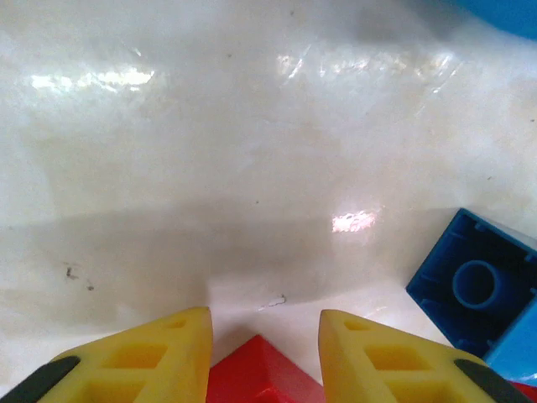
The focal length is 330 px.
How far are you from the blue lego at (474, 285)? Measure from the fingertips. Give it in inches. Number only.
2
